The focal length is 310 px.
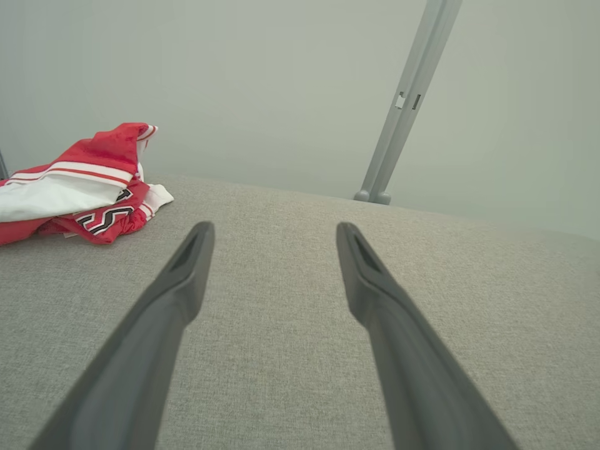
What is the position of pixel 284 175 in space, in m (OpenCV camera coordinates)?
(-0.040, -0.125, 0.767)

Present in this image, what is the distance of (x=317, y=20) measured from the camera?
58.7 cm

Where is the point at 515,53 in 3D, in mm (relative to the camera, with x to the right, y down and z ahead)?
(457, -364, 665)

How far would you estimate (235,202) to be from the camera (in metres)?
0.41

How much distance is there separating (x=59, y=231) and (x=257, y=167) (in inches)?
19.97

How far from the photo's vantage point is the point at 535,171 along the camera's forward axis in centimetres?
82.8

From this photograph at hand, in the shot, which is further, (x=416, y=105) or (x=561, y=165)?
(x=561, y=165)

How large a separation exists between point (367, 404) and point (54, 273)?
0.28 m

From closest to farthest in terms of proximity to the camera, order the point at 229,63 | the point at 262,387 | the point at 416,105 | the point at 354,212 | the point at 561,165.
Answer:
1. the point at 262,387
2. the point at 354,212
3. the point at 229,63
4. the point at 416,105
5. the point at 561,165

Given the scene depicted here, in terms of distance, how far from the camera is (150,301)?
73 millimetres

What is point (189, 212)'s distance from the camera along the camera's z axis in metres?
0.36

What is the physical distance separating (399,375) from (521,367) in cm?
29.5

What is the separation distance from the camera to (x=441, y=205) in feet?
2.84

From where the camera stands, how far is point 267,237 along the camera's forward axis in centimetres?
35.5

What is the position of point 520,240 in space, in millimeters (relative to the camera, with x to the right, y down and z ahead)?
(339, 24, 500)

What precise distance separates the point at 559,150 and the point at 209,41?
868 millimetres

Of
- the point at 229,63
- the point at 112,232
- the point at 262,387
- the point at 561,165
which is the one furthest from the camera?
the point at 561,165

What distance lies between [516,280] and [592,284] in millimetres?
137

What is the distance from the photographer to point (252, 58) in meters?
0.61

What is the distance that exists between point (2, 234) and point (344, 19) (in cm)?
64.9

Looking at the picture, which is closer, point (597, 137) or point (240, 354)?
point (240, 354)

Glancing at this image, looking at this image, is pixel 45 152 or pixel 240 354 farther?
pixel 45 152

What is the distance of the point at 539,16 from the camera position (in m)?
0.63
